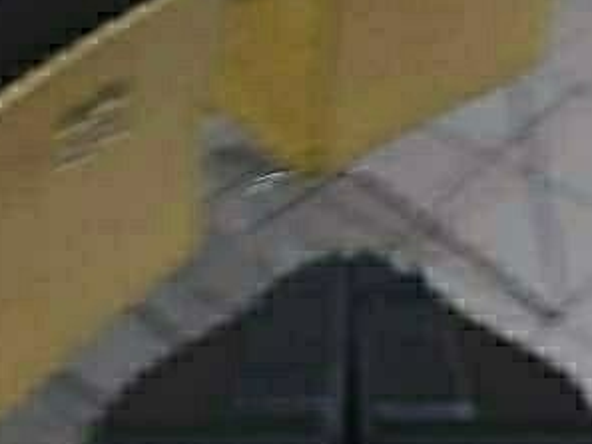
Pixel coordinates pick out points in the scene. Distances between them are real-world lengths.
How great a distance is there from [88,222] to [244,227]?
2.754 ft

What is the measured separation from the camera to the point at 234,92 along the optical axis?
1.520 metres

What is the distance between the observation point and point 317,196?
6.509 feet

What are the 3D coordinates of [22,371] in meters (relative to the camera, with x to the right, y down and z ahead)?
(-0.232, 0.127, 1.135)

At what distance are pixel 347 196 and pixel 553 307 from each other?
0.373m

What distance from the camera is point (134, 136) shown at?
1.082 meters

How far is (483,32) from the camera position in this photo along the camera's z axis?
4.626 feet

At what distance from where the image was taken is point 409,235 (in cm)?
191.4

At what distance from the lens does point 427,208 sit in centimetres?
196.0

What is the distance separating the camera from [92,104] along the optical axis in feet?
3.291

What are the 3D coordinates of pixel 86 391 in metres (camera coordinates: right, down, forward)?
(-0.267, 0.216, 1.699)

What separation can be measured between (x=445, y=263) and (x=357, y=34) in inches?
26.16

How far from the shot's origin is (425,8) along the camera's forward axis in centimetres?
130.9

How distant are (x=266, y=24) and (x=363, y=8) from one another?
0.392m

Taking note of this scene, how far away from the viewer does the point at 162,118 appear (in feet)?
3.626

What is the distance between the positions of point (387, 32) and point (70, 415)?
681mm

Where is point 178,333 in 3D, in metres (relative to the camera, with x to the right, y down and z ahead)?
(-0.158, 0.150, 1.782)
